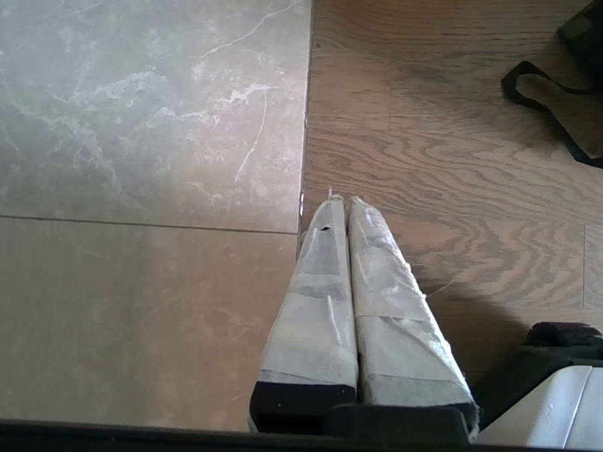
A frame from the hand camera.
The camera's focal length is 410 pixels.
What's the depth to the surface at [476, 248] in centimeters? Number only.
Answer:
62
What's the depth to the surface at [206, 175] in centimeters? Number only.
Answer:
64
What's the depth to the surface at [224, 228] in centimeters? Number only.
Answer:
63
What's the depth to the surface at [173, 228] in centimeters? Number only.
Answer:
64
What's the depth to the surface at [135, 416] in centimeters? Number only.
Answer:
62
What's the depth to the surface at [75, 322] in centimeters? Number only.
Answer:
63
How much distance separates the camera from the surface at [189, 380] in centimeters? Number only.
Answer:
62
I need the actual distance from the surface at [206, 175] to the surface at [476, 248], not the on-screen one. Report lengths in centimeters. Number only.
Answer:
43
